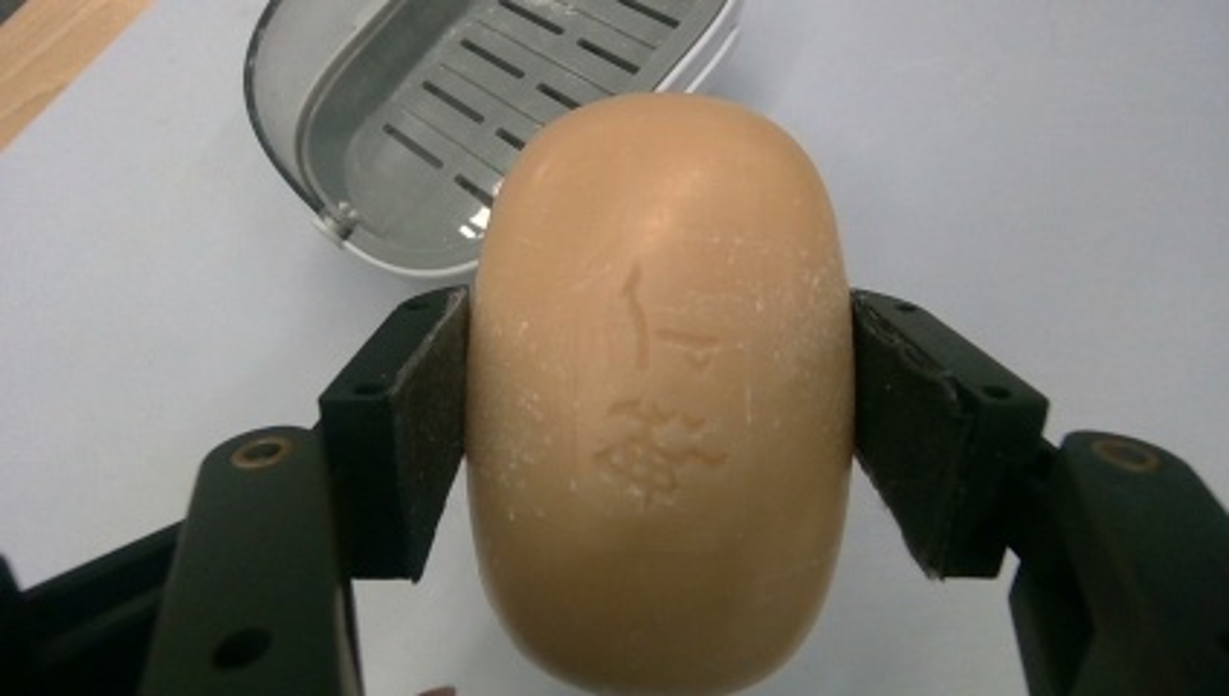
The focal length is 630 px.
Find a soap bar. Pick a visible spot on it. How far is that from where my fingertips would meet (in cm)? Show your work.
Where the fingertips would meet: pixel (642, 321), depth ≈ 10.8 cm
Soap bar: pixel (659, 410), depth ≈ 7.7 cm
Forward = object depth − fingertip depth = 7.7 − 10.8 = -3.1 cm
Right of the fingertips ≈ 0.1 cm
Down from the fingertips ≈ 1.2 cm
Distance = √(forward² + right² + down²) = √((-3.1)² + 0.1² + 1.2²) = 3.3 cm
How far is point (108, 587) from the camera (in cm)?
6.5
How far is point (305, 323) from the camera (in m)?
0.197
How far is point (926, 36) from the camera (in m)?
0.204
